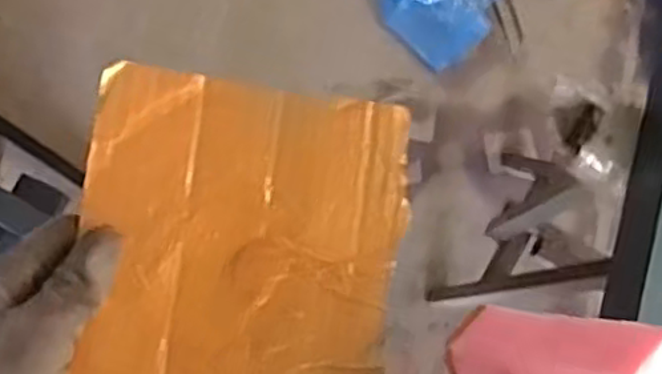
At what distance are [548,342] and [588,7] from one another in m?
1.408

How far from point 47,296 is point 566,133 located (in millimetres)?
627

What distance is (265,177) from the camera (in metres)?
0.399

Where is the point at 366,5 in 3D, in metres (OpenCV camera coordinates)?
(0.066, -0.336, 1.542)

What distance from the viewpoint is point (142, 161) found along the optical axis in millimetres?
390

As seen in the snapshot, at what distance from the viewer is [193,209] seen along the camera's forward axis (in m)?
0.392

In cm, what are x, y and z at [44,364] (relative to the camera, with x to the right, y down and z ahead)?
(-12.0, 7.4, 34.1)

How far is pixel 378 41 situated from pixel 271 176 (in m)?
1.159

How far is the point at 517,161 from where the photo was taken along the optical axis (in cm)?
153.3

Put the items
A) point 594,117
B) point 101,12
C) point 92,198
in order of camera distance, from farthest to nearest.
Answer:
1. point 101,12
2. point 594,117
3. point 92,198

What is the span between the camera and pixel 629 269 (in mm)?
741

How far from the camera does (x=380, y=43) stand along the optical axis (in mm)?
1522

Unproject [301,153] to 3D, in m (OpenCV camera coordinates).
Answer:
(-0.015, -0.016, 0.404)

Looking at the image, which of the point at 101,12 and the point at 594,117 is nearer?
the point at 594,117

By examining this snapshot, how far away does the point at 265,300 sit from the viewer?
0.391 metres

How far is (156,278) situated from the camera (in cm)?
38.6

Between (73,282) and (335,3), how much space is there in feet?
4.129

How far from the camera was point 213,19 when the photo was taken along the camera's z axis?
153.3 centimetres

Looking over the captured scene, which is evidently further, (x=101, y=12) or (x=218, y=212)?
(x=101, y=12)

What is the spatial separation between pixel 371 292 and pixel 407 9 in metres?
1.195

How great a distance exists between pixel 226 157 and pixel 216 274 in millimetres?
57

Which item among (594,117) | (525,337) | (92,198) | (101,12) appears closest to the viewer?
(525,337)

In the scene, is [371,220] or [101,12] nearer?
[371,220]
